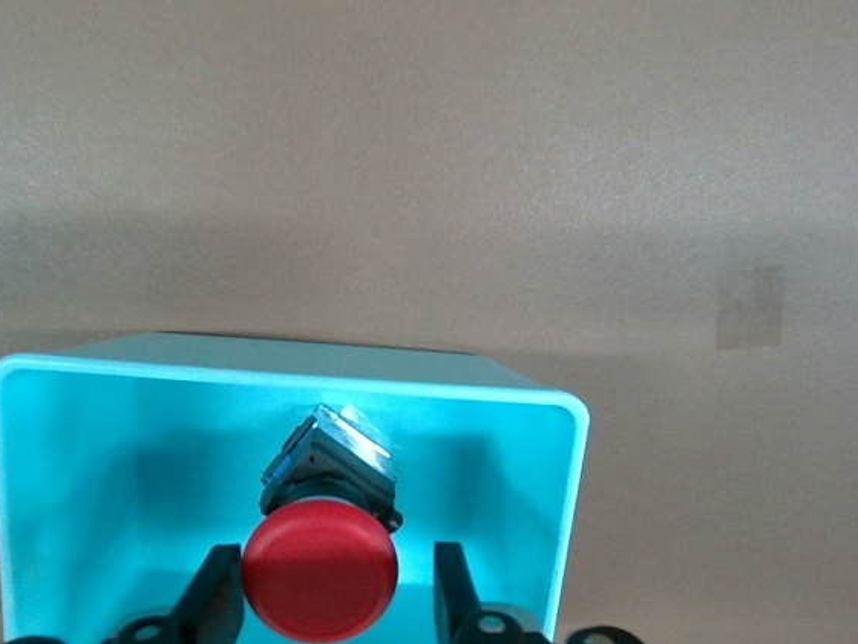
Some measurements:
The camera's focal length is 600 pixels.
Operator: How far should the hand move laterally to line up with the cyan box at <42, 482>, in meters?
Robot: left: 0.079 meters
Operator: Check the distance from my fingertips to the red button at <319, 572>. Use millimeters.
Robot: 24 millimeters
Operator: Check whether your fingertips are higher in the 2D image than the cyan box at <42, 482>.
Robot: no
